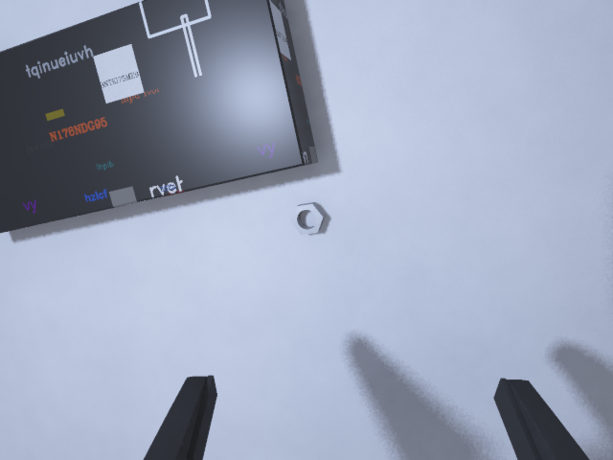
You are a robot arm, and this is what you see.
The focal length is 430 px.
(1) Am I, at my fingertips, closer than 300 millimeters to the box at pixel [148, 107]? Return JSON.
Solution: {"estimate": true}
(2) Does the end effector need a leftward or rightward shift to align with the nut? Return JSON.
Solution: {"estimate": "left"}
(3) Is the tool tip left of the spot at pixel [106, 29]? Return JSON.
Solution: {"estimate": false}
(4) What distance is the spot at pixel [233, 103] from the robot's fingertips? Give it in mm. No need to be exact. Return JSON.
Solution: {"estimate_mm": 109}
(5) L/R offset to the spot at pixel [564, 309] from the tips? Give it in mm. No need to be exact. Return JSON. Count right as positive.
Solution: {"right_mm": 92}
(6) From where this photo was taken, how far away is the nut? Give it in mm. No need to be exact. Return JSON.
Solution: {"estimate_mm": 191}
